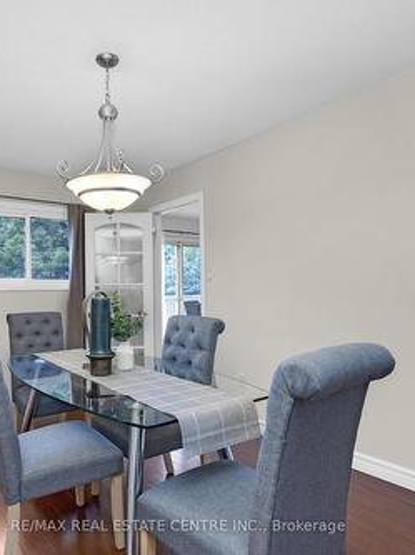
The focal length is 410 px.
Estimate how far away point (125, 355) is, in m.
2.334
